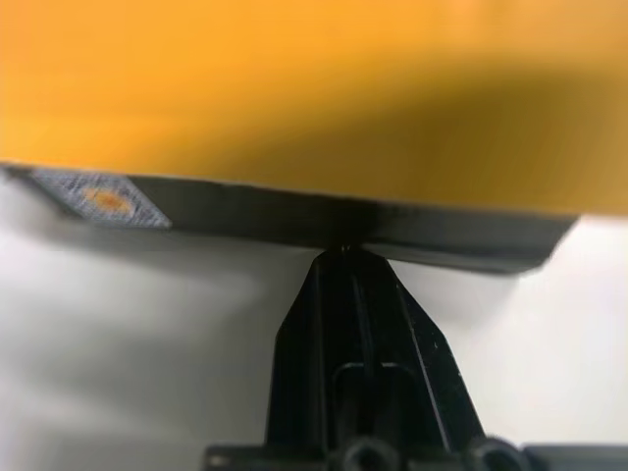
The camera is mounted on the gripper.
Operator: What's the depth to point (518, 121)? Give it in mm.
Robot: 64 mm, roughly.
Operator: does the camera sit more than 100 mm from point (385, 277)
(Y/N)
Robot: N
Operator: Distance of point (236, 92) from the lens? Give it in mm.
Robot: It's about 74 mm away.
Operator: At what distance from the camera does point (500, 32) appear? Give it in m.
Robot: Estimated at 0.063 m.
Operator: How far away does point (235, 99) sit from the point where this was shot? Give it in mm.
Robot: I'd say 74 mm.
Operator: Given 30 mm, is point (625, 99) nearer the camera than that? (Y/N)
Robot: N
